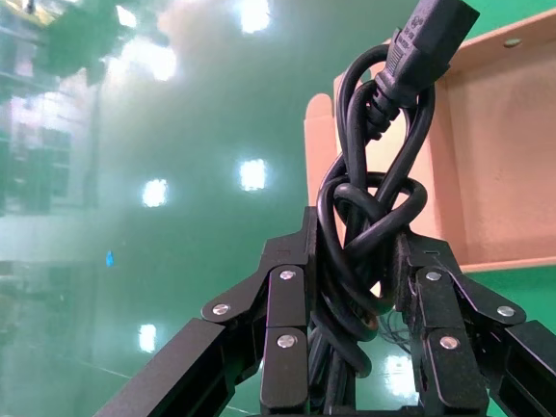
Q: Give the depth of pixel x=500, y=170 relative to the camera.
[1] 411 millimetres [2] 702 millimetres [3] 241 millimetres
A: [1] 411 millimetres
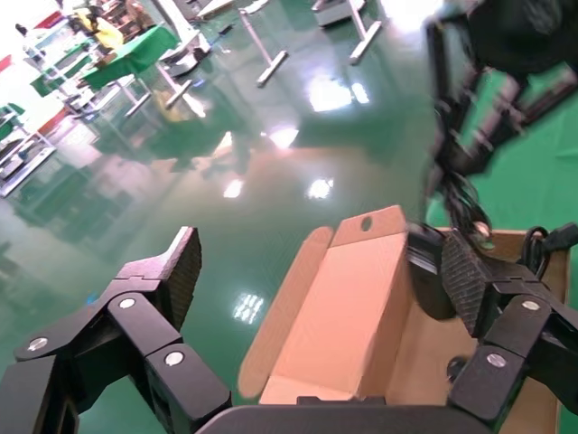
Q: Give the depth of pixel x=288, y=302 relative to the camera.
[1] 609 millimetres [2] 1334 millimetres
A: [1] 609 millimetres
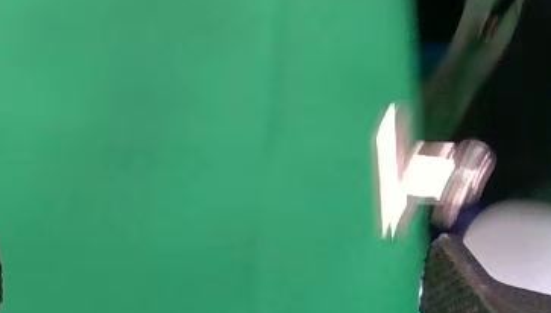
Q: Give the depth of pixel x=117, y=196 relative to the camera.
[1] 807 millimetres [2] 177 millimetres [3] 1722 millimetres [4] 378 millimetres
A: [4] 378 millimetres
